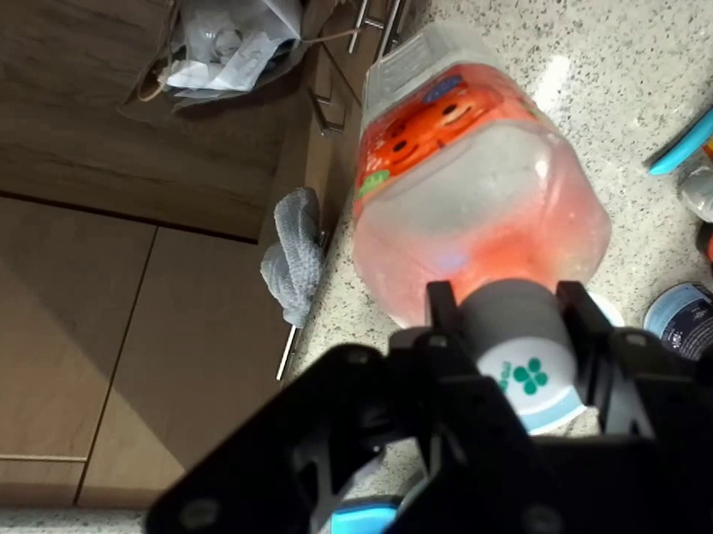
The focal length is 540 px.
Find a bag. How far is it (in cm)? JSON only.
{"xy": [236, 44], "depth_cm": 75.7}
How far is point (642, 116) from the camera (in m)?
0.487
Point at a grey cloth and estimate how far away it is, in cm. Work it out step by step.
Pixel: (293, 255)
Edges: (282, 309), (312, 189)
Span in the image = sqrt((312 - 282)^2 + (309 - 189)^2) = 124 px
True span: about 14.3 cm
Depth = focal length * true span / span in the image = 540 * 14.3 / 124 = 62.3 cm
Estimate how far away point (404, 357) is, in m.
0.129
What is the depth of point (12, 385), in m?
0.732
